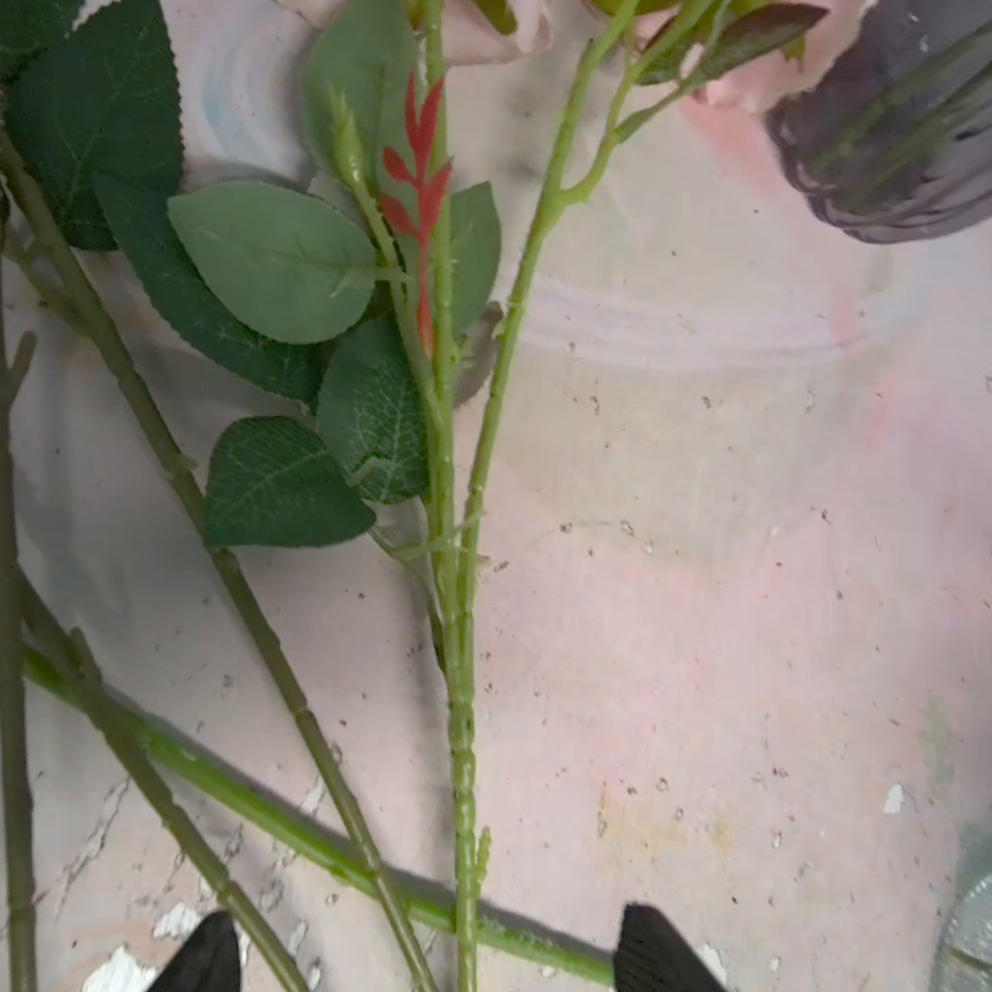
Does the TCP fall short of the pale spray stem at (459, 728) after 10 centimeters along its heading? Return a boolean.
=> false
